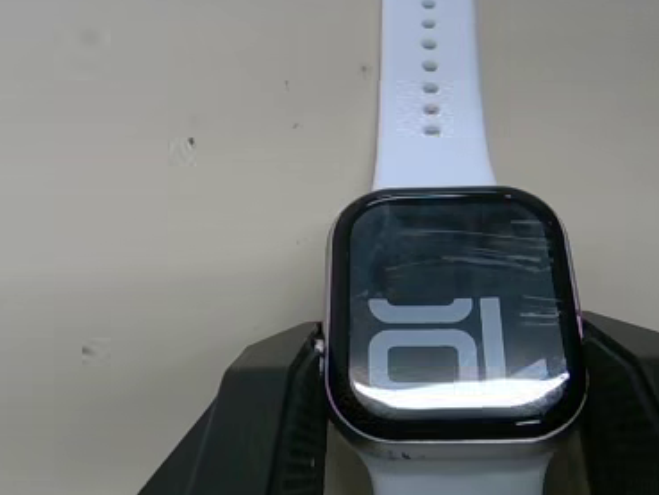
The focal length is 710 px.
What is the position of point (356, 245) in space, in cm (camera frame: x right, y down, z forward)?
(0.4, 0.0, 9.6)

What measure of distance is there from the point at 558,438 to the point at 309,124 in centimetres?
8.5

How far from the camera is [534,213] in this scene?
0.315ft

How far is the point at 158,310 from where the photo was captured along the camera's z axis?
125mm

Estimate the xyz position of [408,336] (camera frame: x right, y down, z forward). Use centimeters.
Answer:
(1.0, 1.1, 8.7)

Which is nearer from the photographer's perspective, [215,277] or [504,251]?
[504,251]

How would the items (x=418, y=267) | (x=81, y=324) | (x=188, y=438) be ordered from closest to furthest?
1. (x=188, y=438)
2. (x=418, y=267)
3. (x=81, y=324)

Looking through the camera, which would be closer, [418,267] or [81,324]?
[418,267]

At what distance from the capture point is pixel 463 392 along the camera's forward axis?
3.23 inches

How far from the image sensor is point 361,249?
0.095 m

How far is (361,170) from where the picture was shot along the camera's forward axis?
134mm

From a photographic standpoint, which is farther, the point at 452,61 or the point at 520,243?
the point at 452,61

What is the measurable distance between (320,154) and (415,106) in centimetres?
2.1

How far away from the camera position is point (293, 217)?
0.431ft

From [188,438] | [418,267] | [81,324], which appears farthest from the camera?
[81,324]

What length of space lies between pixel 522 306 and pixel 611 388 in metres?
0.015

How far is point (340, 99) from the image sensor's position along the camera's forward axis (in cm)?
14.6

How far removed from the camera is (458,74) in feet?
0.447

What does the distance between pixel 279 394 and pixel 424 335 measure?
2.1 cm

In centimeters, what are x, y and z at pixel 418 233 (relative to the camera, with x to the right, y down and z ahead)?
(1.2, -0.2, 9.6)

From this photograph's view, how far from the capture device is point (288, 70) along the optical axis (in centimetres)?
15.4

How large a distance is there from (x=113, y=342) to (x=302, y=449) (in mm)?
57

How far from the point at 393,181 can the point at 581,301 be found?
0.038 metres
